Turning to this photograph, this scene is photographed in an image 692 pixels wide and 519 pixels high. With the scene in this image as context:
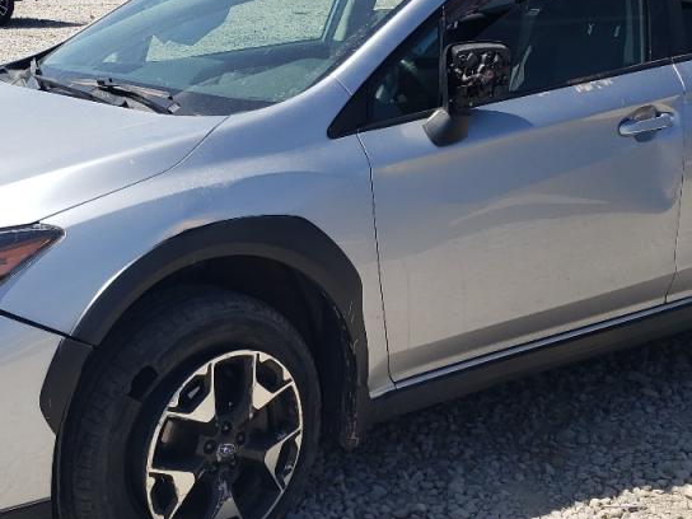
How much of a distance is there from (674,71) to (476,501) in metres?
1.62

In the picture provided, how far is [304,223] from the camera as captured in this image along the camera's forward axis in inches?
137

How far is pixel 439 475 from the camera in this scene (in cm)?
423

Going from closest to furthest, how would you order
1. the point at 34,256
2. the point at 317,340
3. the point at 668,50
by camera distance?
the point at 34,256, the point at 317,340, the point at 668,50

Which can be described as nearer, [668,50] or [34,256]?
[34,256]

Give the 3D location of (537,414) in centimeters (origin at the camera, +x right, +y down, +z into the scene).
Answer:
(71, 57, 473)

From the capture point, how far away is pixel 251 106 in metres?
3.66

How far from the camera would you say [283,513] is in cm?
372

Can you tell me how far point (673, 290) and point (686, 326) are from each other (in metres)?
0.18

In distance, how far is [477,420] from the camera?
15.2 ft

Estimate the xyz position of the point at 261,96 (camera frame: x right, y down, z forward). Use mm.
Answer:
(-248, -480, 3723)

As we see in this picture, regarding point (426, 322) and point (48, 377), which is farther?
point (426, 322)

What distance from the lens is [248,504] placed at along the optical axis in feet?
11.9

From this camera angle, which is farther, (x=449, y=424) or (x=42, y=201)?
(x=449, y=424)

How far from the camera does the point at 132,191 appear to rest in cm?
328

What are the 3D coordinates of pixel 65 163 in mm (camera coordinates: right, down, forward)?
(-737, -253, 3325)

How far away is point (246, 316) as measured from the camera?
11.2 feet

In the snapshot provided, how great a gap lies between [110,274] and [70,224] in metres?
0.16

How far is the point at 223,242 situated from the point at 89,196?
0.37 metres

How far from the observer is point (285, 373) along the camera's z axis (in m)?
3.56

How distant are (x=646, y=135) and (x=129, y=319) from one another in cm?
191

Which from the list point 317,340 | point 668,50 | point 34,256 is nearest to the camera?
point 34,256

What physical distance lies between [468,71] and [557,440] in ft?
4.97
